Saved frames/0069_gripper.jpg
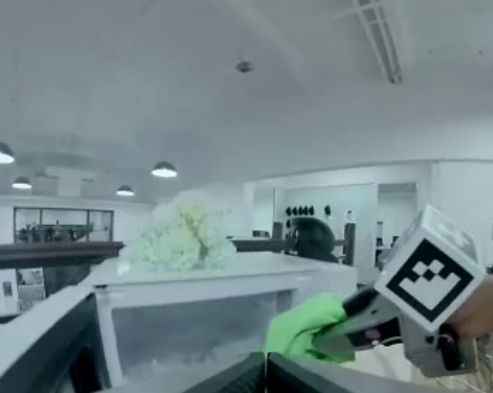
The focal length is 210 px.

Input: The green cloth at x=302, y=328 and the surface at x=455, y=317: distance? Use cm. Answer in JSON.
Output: {"answer_cm": 16.3}
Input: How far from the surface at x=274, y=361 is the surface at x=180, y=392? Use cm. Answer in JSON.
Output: {"answer_cm": 4.7}
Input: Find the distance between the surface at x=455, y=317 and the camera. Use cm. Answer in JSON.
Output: {"answer_cm": 11.9}
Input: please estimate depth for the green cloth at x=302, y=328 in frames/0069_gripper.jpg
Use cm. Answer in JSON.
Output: {"answer_cm": 21.2}
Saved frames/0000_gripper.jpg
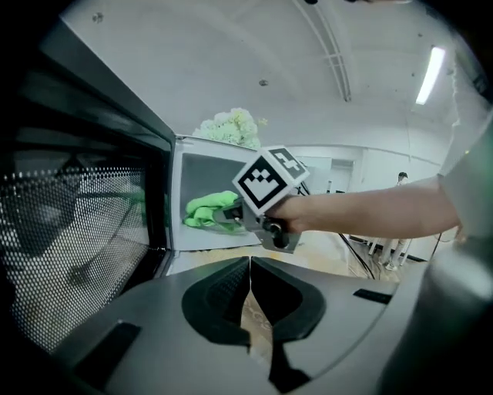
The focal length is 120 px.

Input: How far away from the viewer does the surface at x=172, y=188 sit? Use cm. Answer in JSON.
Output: {"answer_cm": 18.8}
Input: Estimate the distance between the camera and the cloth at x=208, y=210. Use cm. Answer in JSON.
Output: {"answer_cm": 25.1}
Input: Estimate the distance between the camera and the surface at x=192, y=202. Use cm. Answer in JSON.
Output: {"answer_cm": 25.3}
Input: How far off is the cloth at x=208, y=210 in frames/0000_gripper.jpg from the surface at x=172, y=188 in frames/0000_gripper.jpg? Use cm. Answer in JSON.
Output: {"answer_cm": 9.2}
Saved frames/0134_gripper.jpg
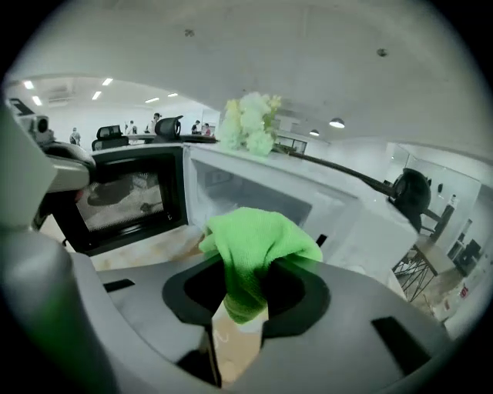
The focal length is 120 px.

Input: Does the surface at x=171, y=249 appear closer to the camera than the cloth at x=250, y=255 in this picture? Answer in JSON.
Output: {"answer": false}
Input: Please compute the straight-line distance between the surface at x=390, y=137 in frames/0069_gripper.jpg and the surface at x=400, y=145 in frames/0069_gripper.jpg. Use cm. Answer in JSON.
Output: {"answer_cm": 17.7}
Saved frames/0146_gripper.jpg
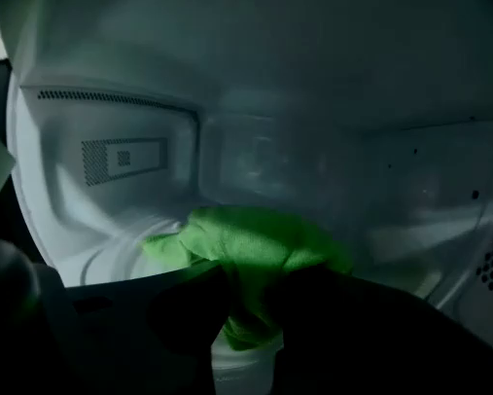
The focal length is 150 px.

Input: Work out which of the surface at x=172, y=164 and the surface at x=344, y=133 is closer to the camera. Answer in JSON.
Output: {"answer": "surface at x=344, y=133"}
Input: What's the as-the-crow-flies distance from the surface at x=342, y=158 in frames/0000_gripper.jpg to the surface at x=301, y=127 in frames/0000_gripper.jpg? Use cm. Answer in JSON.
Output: {"answer_cm": 215.7}
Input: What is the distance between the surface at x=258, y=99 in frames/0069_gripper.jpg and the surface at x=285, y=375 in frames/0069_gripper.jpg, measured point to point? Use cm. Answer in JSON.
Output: {"answer_cm": 416.2}
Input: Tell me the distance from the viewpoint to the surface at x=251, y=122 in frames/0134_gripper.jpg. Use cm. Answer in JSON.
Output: {"answer_cm": 19.6}
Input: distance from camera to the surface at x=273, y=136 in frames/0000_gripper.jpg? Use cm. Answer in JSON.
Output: {"answer_cm": 342.2}
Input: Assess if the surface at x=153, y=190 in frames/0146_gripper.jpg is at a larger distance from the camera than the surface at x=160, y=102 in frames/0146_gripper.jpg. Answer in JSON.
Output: {"answer": true}
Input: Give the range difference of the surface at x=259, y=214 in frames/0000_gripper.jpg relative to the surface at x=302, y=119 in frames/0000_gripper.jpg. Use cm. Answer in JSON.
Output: {"answer_cm": -259.8}
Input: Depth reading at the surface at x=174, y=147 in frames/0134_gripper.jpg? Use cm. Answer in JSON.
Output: {"answer_cm": 24.1}
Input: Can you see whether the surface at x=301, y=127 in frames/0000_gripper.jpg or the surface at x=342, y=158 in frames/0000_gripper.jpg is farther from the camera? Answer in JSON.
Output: {"answer": "surface at x=342, y=158 in frames/0000_gripper.jpg"}
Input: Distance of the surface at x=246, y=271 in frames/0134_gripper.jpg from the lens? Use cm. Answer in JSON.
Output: {"answer_cm": 8.5}
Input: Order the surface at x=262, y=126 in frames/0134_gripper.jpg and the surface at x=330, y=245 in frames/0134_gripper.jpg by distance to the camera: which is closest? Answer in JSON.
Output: {"answer": "surface at x=330, y=245 in frames/0134_gripper.jpg"}
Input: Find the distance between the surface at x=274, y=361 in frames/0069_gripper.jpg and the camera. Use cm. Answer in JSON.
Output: {"answer_cm": 8.1}
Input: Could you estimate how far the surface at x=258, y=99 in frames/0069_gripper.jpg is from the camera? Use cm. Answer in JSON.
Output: {"answer_cm": 380.8}
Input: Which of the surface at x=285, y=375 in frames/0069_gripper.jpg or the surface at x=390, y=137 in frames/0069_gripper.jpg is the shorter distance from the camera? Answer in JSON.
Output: {"answer": "surface at x=285, y=375 in frames/0069_gripper.jpg"}
